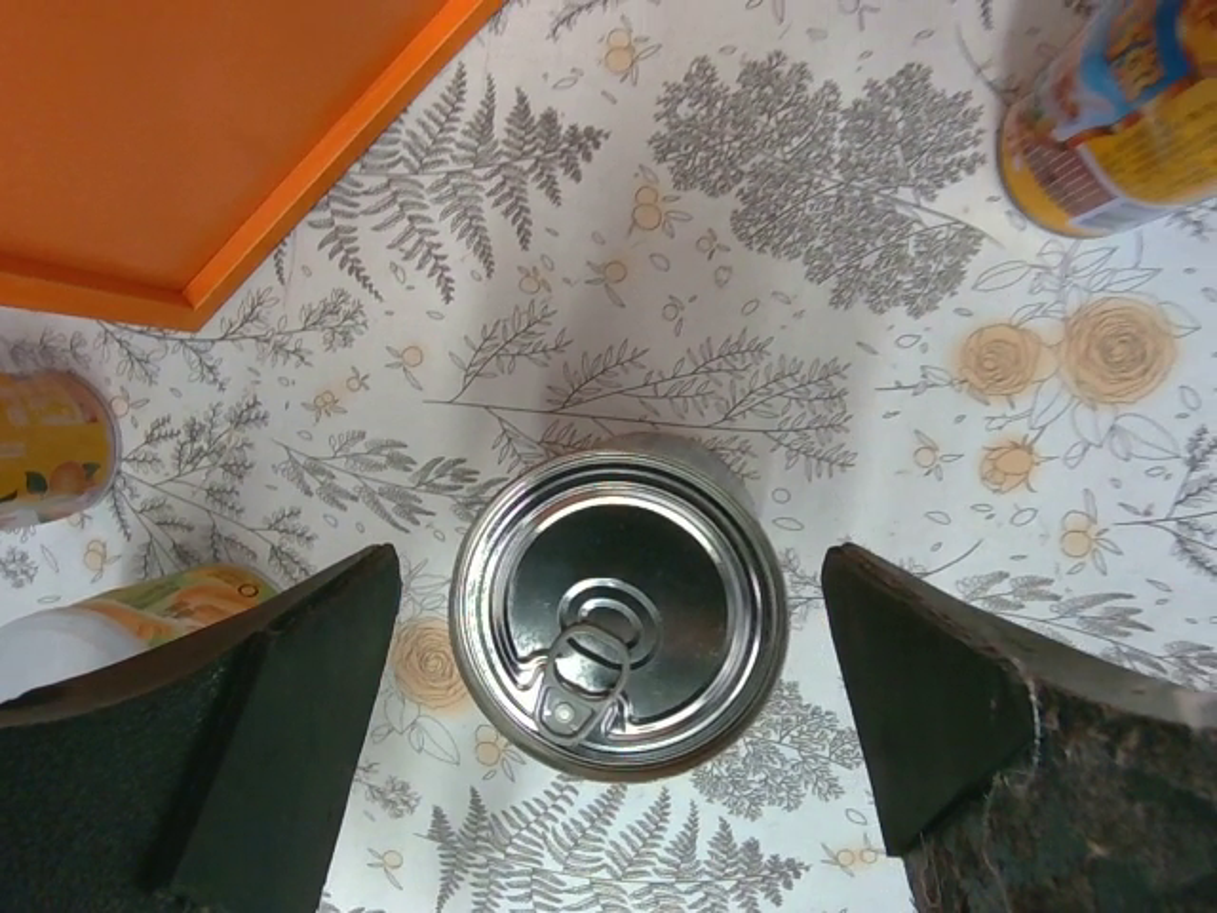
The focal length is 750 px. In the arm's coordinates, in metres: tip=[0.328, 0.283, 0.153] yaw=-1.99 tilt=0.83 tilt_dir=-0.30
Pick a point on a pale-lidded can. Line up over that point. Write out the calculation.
Pale-lidded can: at (61, 451)
Going straight down, the gripper lands at: (631, 533)
Error right in the picture ≈ -0.234 m
Error up in the picture ≈ 0.017 m
Picture right, in the arm's axes = (cos(yaw), sin(yaw)) = (cos(-1.99), sin(-1.99)) = (-0.407, -0.913)
Picture up, in the arm's axes = (-sin(yaw), cos(yaw)) = (0.913, -0.407)
Move = error right × picture right + error up × picture up = -0.234 × (-0.407, -0.913) + 0.017 × (0.913, -0.407) = (0.111, 0.207) m
Target = tip + move = (0.328, 0.283) + (0.111, 0.207) = (0.439, 0.490) m
Length of the move = √(0.111² + 0.207²) = 0.235 m
Already lined up (within 0.02 m)? 0.235 ≥ 0.02, so no
